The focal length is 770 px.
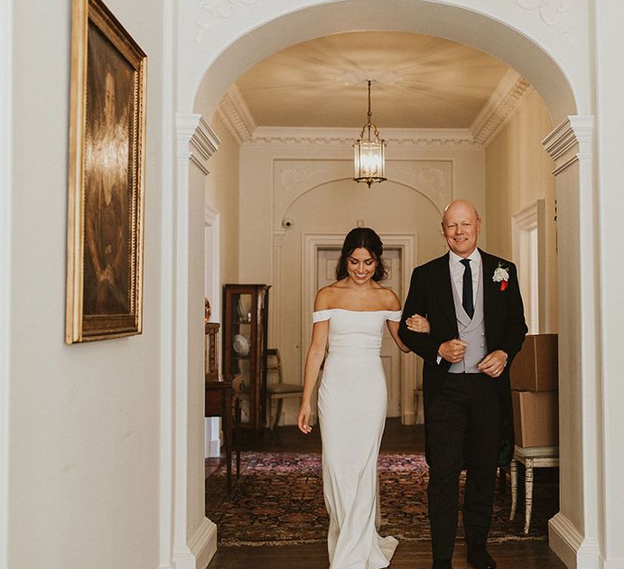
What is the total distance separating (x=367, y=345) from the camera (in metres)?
3.66

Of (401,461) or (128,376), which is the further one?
(401,461)

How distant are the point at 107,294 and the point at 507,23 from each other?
2263 mm

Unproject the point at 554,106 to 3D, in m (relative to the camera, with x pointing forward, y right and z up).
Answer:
(3.87, 1.22, 0.89)

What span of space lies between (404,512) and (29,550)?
3172 mm

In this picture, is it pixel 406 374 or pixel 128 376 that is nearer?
pixel 128 376

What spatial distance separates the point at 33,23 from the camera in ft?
6.61

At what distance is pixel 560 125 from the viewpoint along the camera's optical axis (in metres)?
3.73

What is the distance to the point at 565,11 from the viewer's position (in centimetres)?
362

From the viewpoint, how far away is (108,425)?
266 centimetres

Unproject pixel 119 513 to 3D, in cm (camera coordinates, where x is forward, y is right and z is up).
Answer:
(278, -69, -82)

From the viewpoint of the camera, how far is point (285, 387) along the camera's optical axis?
837 centimetres

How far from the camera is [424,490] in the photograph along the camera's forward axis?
17.6 ft

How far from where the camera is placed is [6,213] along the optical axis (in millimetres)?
1836

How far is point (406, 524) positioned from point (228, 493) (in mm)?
1366

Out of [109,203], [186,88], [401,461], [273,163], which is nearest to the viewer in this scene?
[109,203]

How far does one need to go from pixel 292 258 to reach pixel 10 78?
23.5 ft

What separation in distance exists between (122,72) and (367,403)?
1840 millimetres

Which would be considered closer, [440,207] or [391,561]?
[391,561]

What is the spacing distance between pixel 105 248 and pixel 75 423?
570 millimetres

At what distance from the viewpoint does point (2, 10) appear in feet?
6.01

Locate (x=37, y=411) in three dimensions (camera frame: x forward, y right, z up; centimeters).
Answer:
(203, -72, -33)

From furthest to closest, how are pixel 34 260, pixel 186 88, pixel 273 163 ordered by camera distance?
pixel 273 163, pixel 186 88, pixel 34 260
